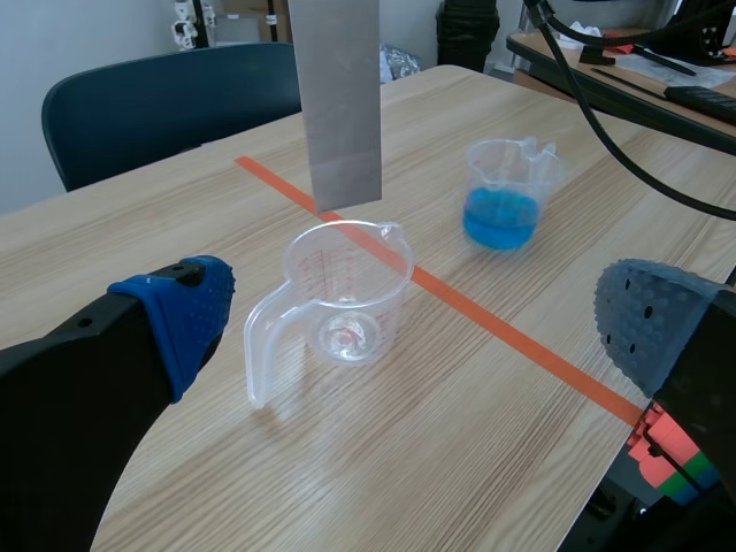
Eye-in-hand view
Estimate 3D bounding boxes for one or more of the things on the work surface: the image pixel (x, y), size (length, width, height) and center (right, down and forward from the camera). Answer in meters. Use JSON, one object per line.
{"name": "clear plastic measuring cup", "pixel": [345, 283], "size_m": [0.133, 0.084, 0.091], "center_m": [-0.032, 0.027, 0.346]}

